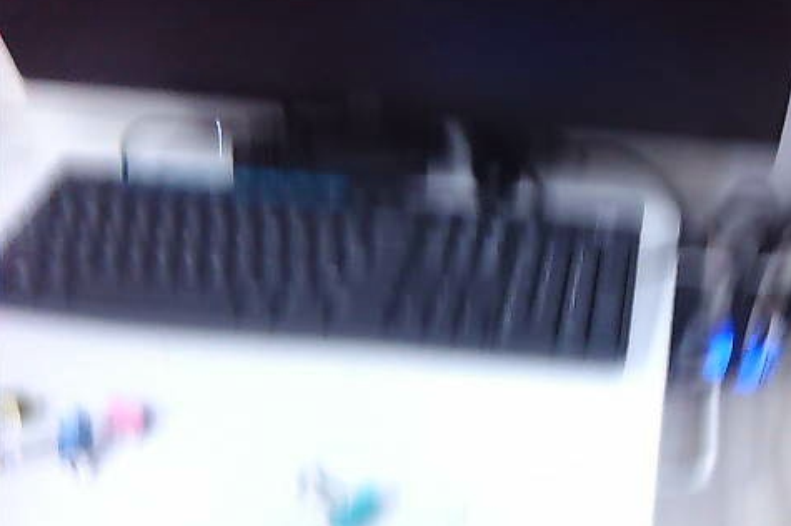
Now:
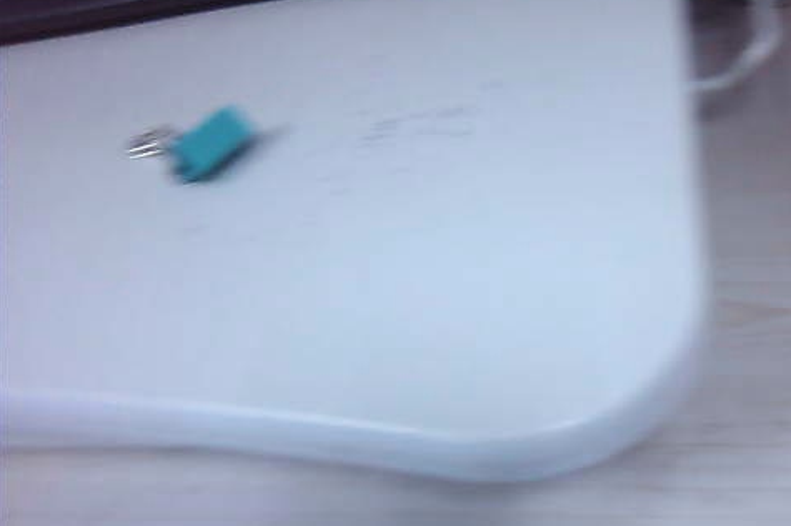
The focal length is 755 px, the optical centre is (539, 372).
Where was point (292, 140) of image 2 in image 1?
[404, 509]
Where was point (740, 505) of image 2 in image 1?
out of view
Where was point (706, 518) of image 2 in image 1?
out of view
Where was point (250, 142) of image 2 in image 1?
[377, 503]
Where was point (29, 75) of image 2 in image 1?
[215, 382]
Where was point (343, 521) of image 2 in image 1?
out of view
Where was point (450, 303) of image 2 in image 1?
out of view
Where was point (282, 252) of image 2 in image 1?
out of view
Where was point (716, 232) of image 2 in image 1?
out of view
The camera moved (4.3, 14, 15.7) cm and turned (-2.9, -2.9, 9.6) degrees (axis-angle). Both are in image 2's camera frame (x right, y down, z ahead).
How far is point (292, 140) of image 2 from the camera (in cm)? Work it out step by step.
Same point in image 1: (404, 509)
Lens distortion: small
With the camera's turn undone = (404, 509) rotated by (2.9, 2.9, -9.6) degrees = (465, 486)
Parallax in y = 486 - 140 = 346 px
Pixels from centre = 486 - 372 = 114 px
Depth = (focal length * move down - pixels from centre * move ahead) / parallax = (755 * 14 - 114 * 15.7) / 346 = (10570 - 1789.8) / 346 = 8780.2 / 346 = 25.4 cm
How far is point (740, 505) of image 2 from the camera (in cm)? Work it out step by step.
Same point in image 1: out of view, so can't triangulate
Depth: about 21.0 cm
